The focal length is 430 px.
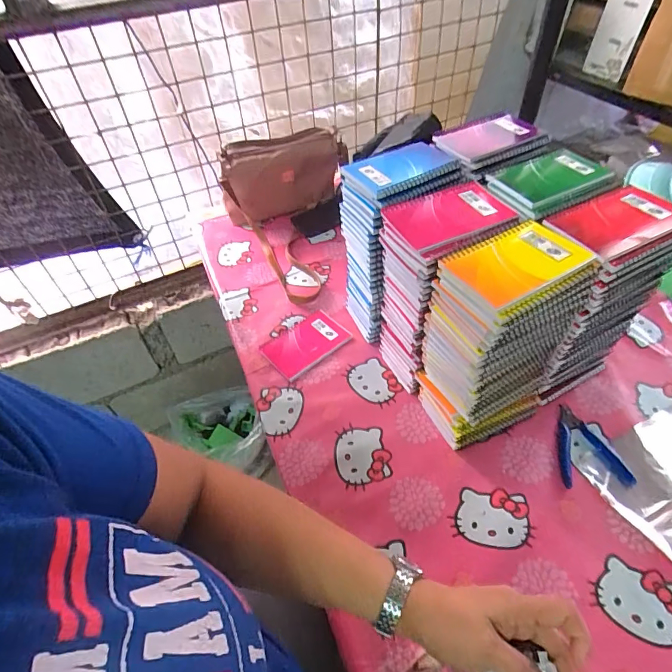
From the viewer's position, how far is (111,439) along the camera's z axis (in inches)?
10.83

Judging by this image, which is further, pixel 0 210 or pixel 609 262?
pixel 0 210

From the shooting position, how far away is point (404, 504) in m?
0.524

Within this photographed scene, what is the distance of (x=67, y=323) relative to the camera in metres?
1.013

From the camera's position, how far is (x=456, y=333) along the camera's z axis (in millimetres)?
451

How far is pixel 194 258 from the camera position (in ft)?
3.456

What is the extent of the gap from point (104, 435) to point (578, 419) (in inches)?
22.55

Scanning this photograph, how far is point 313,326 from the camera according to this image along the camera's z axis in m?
0.721

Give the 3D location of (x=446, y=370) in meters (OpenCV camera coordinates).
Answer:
(0.131, 0.040, 0.504)

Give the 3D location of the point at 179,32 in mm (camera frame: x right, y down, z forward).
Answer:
(-387, -753, 1060)

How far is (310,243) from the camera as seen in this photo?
870 mm

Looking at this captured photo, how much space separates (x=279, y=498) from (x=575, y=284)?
1.118 ft

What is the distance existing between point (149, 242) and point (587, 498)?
0.950 m

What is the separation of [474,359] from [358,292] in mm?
276

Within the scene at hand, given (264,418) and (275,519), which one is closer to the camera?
(275,519)

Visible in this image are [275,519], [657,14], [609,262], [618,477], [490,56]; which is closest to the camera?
[275,519]

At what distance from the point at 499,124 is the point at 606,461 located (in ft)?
1.570

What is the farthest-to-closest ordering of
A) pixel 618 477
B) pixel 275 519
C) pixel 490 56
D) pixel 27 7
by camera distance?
pixel 490 56 → pixel 27 7 → pixel 618 477 → pixel 275 519

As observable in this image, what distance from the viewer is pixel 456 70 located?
1061mm

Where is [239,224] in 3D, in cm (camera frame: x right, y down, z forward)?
(-20.9, -24.1, 92.2)

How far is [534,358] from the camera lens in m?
0.495

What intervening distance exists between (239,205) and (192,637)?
2.530 ft

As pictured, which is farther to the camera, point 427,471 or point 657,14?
point 657,14
